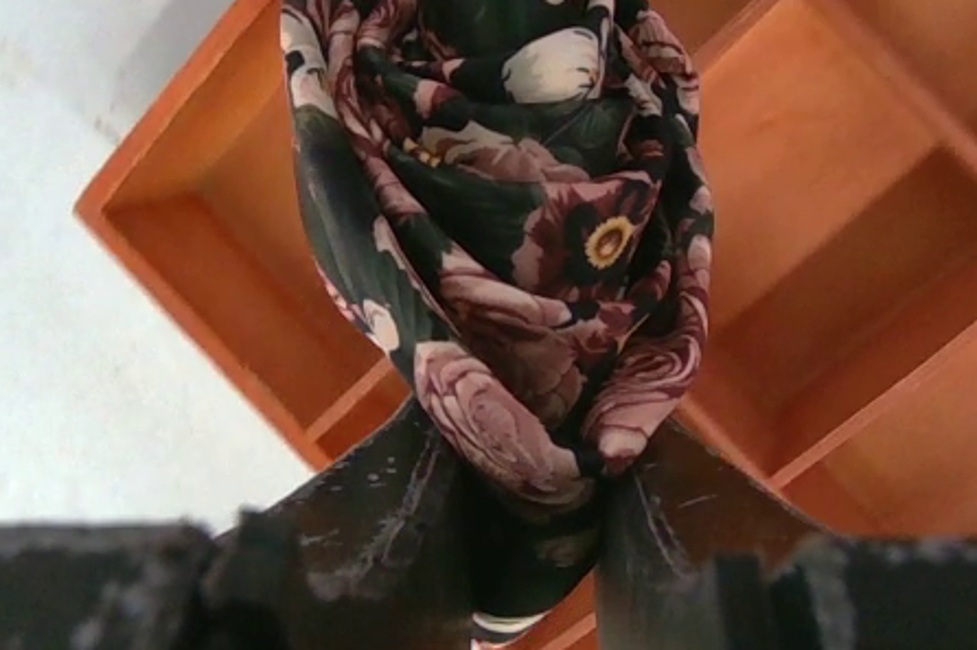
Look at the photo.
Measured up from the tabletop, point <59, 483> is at 0 centimeters.
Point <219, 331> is 5 centimeters above the tabletop.
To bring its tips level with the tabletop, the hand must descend 13 centimeters.
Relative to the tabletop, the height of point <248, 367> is 5 centimeters.
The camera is 27 centimeters above the tabletop.
